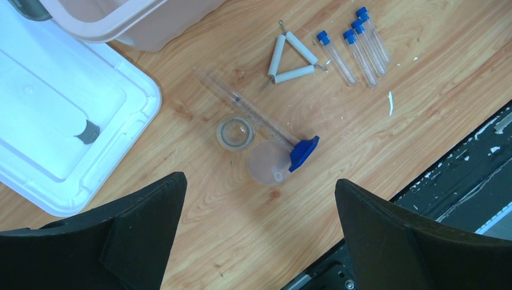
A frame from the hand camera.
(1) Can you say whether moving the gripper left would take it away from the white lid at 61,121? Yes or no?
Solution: no
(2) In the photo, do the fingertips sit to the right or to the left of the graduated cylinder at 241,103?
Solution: right
